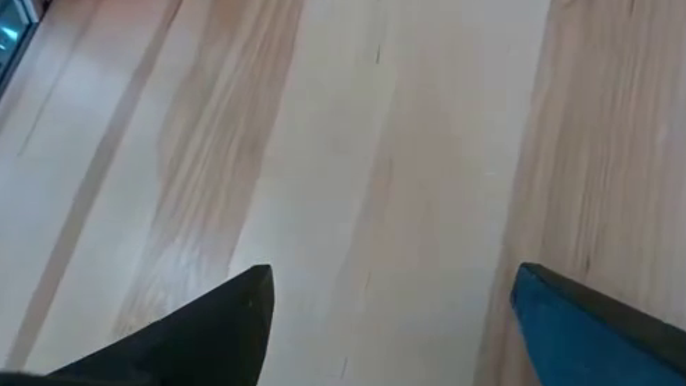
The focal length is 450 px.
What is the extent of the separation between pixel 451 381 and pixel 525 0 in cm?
11.0

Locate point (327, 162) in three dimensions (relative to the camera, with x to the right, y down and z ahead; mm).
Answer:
(-5, -10, 148)

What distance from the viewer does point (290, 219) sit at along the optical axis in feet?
0.479

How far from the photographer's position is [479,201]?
118mm

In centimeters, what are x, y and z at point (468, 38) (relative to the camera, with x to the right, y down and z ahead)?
(3.8, -4.7, 13.9)

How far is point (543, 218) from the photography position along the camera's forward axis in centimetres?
10.9

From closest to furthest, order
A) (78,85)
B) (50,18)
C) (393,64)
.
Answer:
(393,64)
(78,85)
(50,18)

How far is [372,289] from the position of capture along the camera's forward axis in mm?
124

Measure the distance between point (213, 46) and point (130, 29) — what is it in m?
0.072

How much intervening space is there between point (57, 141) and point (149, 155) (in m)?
0.075

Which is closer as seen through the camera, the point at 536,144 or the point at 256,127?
the point at 536,144

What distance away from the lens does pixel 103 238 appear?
188 millimetres

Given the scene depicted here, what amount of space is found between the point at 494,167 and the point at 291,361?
0.255ft

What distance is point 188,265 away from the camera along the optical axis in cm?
16.0

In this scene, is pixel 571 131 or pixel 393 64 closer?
pixel 571 131

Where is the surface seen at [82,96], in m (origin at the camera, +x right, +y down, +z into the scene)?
(-0.135, -0.050, 0.238)

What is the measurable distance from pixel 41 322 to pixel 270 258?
0.116 metres

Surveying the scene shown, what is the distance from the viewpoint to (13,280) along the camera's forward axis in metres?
0.208

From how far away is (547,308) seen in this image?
0.091 metres

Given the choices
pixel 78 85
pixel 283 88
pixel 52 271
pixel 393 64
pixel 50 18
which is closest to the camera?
pixel 393 64

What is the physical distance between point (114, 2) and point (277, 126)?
0.167 metres

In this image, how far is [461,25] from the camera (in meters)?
0.142

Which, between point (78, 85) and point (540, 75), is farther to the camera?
point (78, 85)
